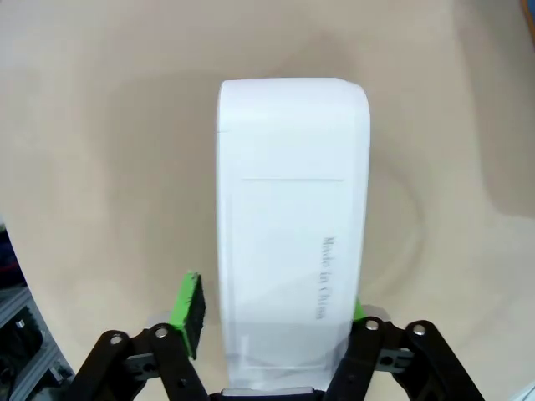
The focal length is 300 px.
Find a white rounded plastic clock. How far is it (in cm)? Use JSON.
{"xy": [292, 208], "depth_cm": 9.2}
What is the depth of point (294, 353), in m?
0.105
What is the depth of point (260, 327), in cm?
10.3
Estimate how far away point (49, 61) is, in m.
0.138
